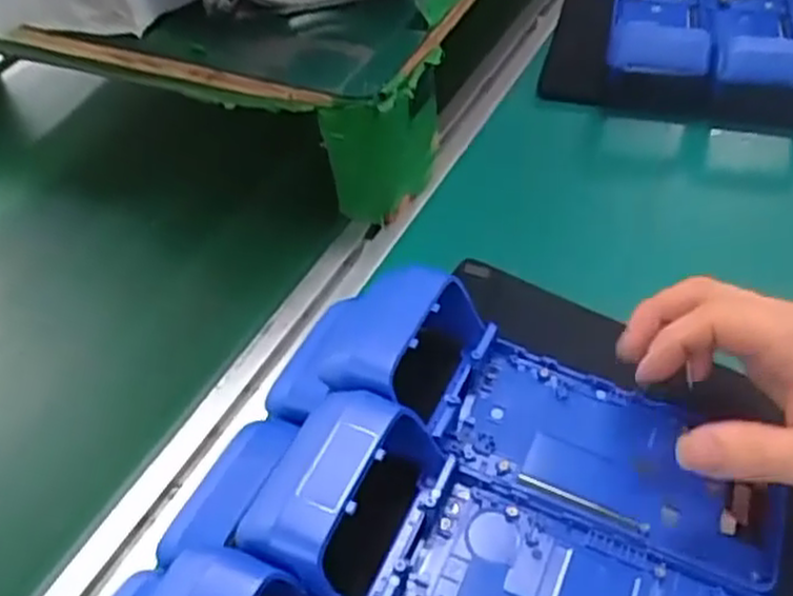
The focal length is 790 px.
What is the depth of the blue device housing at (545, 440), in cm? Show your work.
Opposite edges: (313, 326), (786, 503)
Real size ≈ 24.5 cm
Size in pixels = √((786 − 313)² + (503 − 326)²) = 505 px
Depth = focal length × real size / size in pixels = 790 × 24.5 / 505 = 38.3 cm
